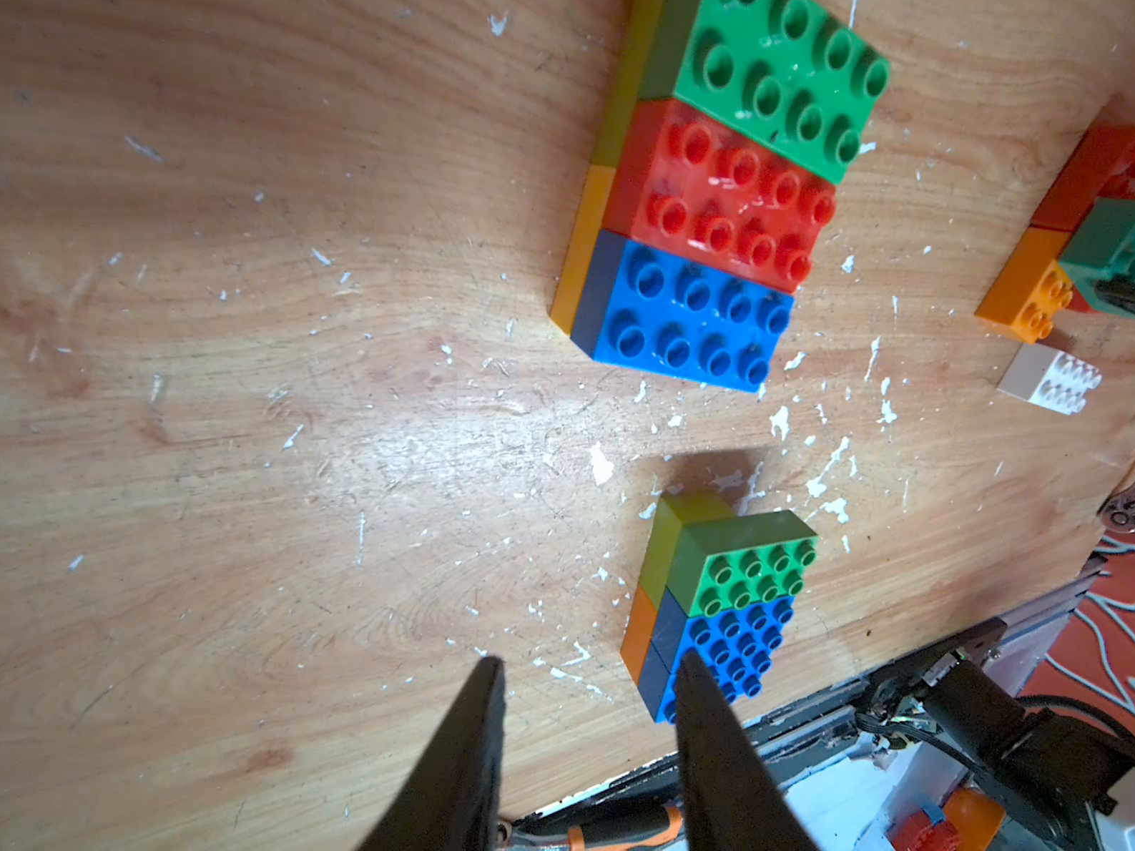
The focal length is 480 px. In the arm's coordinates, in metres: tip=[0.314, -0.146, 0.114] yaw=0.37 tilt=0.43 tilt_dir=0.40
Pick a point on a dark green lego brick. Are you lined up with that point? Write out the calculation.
Dark green lego brick: pixel (751, 56)
Where the gripper would land: (476, 443)
Offset right in the picture: about 0.070 m
Offset up in the picture: about 0.107 m
Picture right, in the arm's axes = (cos(yaw), sin(yaw)) = (cos(0.37), sin(0.37)) = (0.932, 0.362)
Picture up, in the arm's axes = (-sin(yaw), cos(yaw)) = (-0.362, 0.932)
Move = offset right * picture right + offset up * picture up = 0.070 * (0.932, 0.362) + 0.107 * (-0.362, 0.932) = (0.027, 0.125) m
Goal = tip + move = (0.314, -0.146) + (0.027, 0.125) = (0.341, -0.021) m
Length of the move = sqrt(0.027^2 + 0.125^2) = 0.128 m
Lined up (within 0.02 m)? 0.128 >= 0.02, so no
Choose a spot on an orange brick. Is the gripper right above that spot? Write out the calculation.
Orange brick: pixel (1033, 289)
Where the gripper would land: (476, 443)
Offset right in the picture: about 0.286 m
Offset up in the picture: about 0.027 m
Picture right, in the arm's axes = (cos(yaw), sin(yaw)) = (cos(0.37), sin(0.37)) = (0.932, 0.362)
Picture up, in the arm's axes = (-sin(yaw), cos(yaw)) = (-0.362, 0.932)
Move = offset right * picture right + offset up * picture up = 0.286 * (0.932, 0.362) + 0.027 * (-0.362, 0.932) = (0.257, 0.129) m
Goal = tip + move = (0.314, -0.146) + (0.257, 0.129) = (0.571, -0.017) m
Length of the move = sqrt(0.257^2 + 0.129^2) = 0.288 m
Lined up (within 0.02 m)? 0.288 >= 0.02, so no
